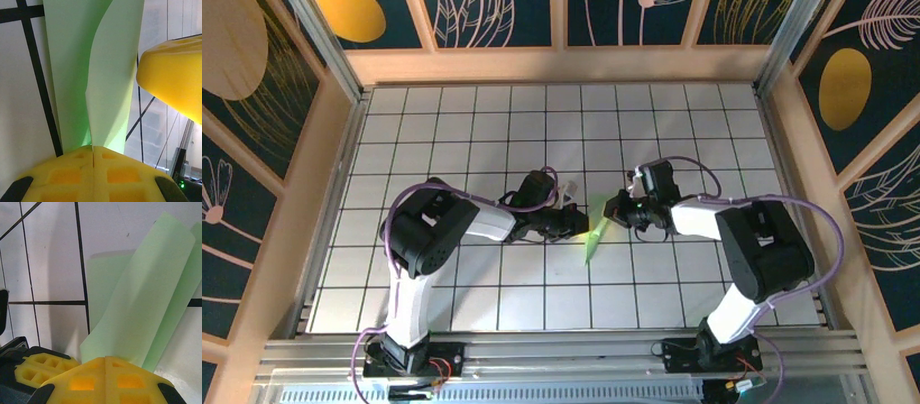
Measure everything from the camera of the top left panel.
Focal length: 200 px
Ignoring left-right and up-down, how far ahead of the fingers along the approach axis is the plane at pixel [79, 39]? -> 2.3 centimeters.
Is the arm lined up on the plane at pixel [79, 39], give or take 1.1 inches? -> No.
